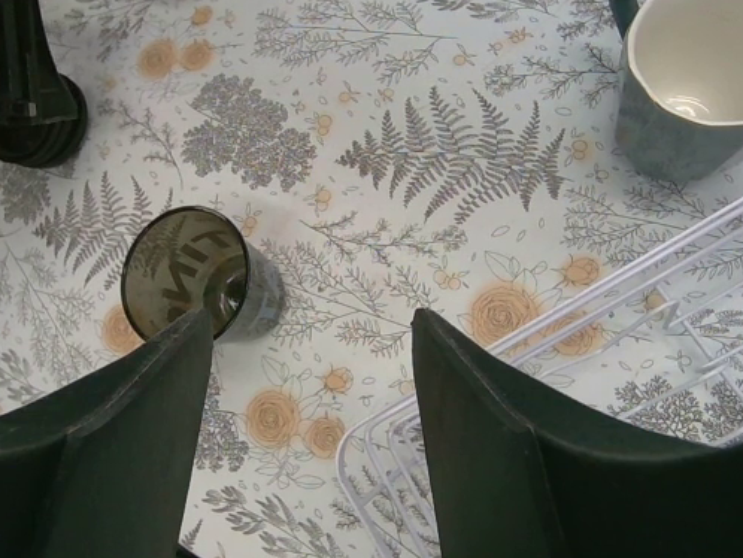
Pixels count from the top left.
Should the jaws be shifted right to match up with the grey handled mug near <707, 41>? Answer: yep
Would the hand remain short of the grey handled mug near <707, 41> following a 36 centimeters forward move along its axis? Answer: nope
